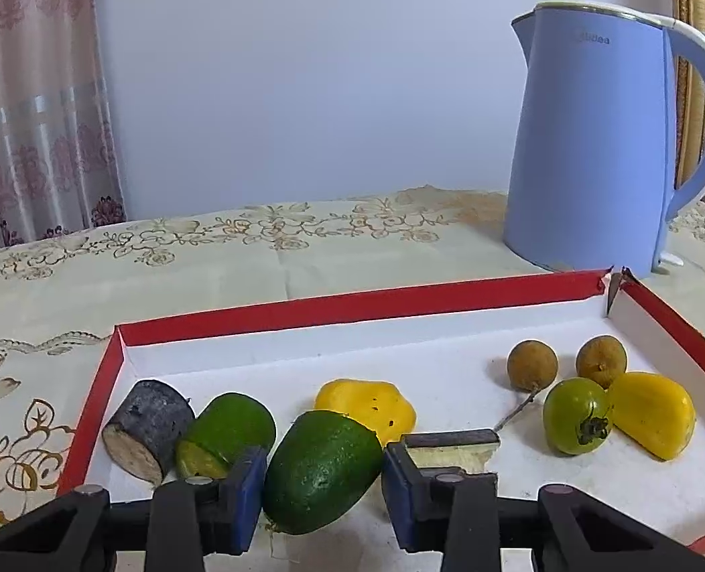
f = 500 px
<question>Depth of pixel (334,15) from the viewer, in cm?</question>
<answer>91.9cm</answer>
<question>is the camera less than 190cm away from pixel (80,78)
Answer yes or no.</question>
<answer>Yes</answer>
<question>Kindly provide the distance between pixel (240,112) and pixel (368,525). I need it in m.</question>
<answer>1.033m</answer>
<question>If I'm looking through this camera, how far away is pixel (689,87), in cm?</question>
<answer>67.9cm</answer>
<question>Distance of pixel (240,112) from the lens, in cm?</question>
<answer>105.5cm</answer>
